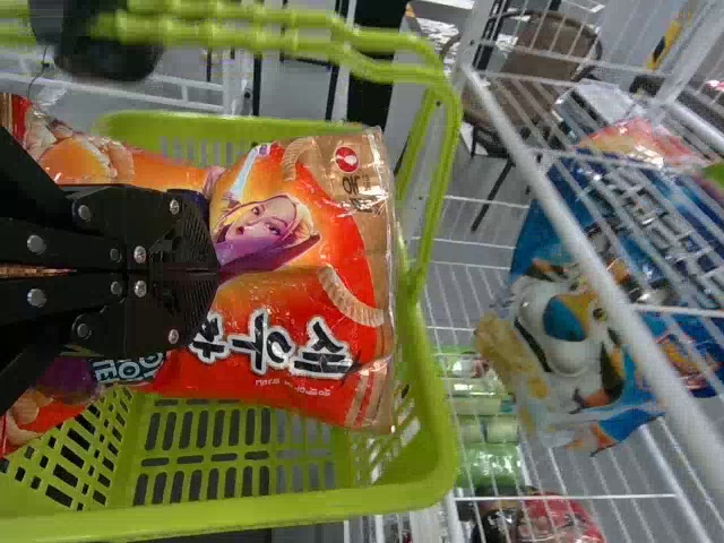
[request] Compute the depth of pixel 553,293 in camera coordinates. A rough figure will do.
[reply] 0.47 metres
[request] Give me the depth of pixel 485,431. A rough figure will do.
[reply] 0.74 metres
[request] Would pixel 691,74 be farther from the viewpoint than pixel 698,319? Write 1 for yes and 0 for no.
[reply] 1
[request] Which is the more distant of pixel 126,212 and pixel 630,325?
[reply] Pixel 630,325
